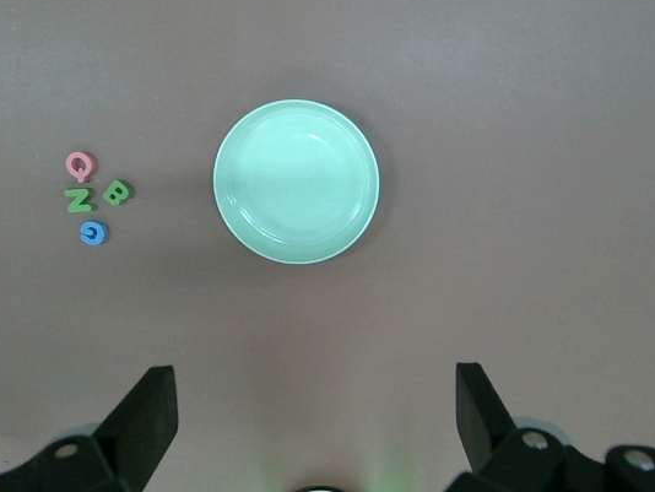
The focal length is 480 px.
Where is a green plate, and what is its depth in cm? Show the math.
Location: (297, 178)
Opposite edges: (214, 181), (378, 181)
Apparent size = 378 - 214 = 164 px
Physical size ~ 19.6 cm
Depth = focal length * physical size / apparent size = 480 * 19.6 / 164 = 57.4 cm
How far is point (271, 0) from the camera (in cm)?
55.0
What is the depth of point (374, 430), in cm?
65.1
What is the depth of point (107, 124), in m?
0.584
